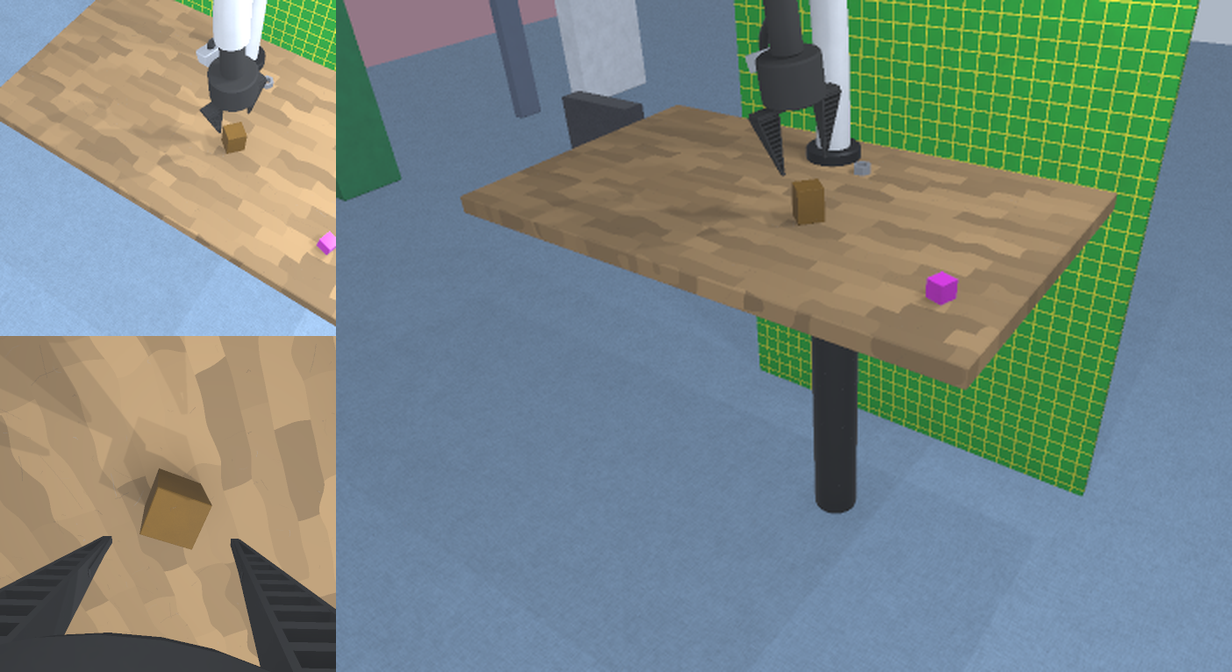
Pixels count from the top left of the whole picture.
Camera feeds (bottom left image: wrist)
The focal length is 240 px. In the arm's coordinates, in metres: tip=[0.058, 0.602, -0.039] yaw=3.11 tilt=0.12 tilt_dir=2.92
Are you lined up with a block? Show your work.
Block: pixel (175, 509)
Where the gripper would land: (170, 519)
Offset right in the picture ≈ 0.004 m
Offset up in the picture ≈ 0.006 m
Picture right, in the arm's axes = (cos(yaw), sin(yaw)) = (cos(3.11), sin(3.11)) = (-1.000, 0.032)
Picture up, in the arm's axes = (-sin(yaw), cos(yaw)) = (-0.032, -1.000)
Move = offset right * picture right + offset up * picture up = 0.004 * (-1.000, 0.032) + 0.006 * (-0.032, -1.000) = (-0.004, -0.006) m
Target = tip + move = (0.058, 0.602) + (-0.004, -0.006) = (0.054, 0.596) m
Distance to move = sqrt((-0.004)^2 + (-0.006)^2) = 0.007 m
Lined up (within 0.02 m)? 0.007 < 0.02, so yes
